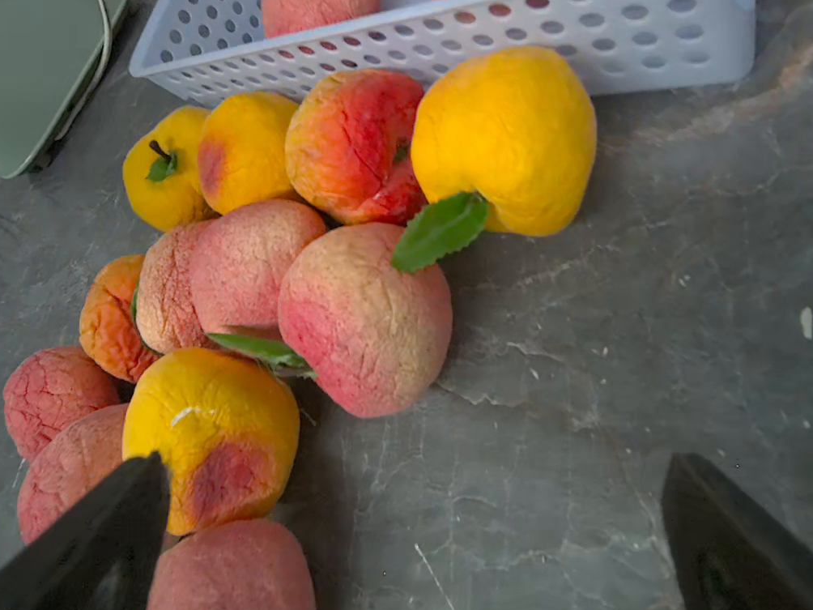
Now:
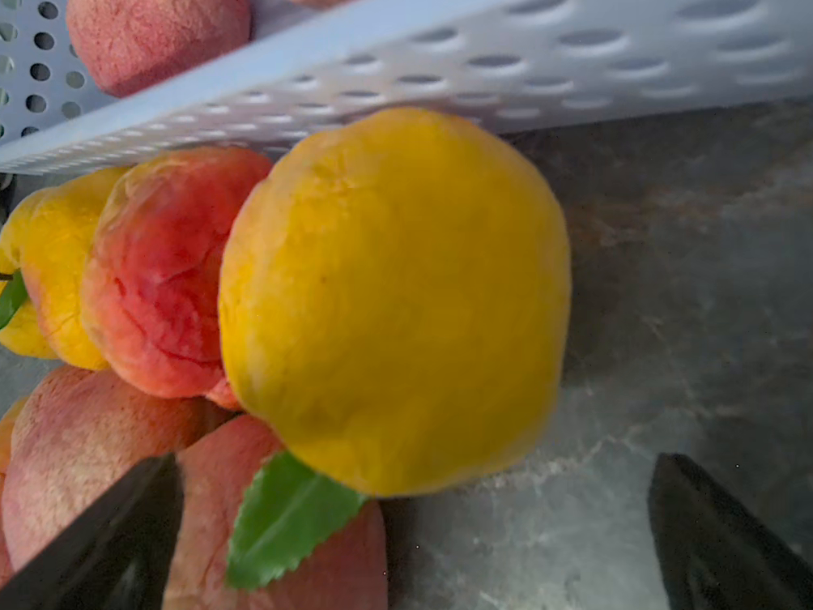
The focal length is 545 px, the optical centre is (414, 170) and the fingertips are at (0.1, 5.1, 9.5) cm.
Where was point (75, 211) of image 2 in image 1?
[262, 102]
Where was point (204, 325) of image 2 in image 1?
[382, 151]
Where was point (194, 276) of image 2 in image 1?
[384, 122]
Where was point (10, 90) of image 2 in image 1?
[184, 35]
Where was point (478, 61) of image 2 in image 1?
[586, 18]
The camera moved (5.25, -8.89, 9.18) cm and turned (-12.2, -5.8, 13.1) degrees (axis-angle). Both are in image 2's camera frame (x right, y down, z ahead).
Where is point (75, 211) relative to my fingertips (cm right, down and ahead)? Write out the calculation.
Match in image 1: (262, 102)
Lens distortion: small
Without the rotation = (262, 102) rotated by (12.2, 5.8, -13.1) degrees = (290, 15)
Disparity in x = 290 - 75 = 215 px
Pixels from centre = 290 - 414 = -124 px
Depth = (focal length · move right - pixels from centre · move ahead) / disparity = (545 · 5.25 - (-124) · 9.18) / 215 = (2861.25 - (-1138.32)) / 215 = 3999.57 / 215 = 18.6 cm
Right of the camera = (x - centre x) · depth / focal length = (75 - 414) · 18.6 / 545 = -11.6 cm
Down from the camera = (y - centre y) · depth / focal length = (211 - 170) · 18.6 / 545 = 1.4 cm
Offset = (right, down, depth) - fingertips = (-11.6, 1.4, 18.6) - (0.1, 5.1, 9.5) = (-11.7, -3.7, 9.1) cm
Between the fingers? no
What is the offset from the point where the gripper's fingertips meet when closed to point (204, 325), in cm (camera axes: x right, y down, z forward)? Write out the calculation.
Match in image 1: (382, 151)
Lens distortion: small
Without the rotation = (382, 151) rotated by (12.2, 5.8, -13.1) degrees = (420, 35)
Disparity in y = 35 - 325 = -290 px
Pixels from centre = 35 - 170 = -135 px
Depth = (focal length · move down - pixels from centre · move ahead) / disparity = (545 · (-8.89) - (-135) · 9.18) / (-290) = (-4845.05 - (-1239.3)) / (-290) = -3605.75 / (-290) = 12.4 cm
Right of the camera ≈ -4.8 cm
Down from the camera ≈ 3.3 cm
Offset = (right, down, depth) - fingertips = (-4.8, 3.3, 12.4) - (0.1, 5.1, 9.5) = (-4.9, -1.8, 2.9) cm
Between the fingers? no
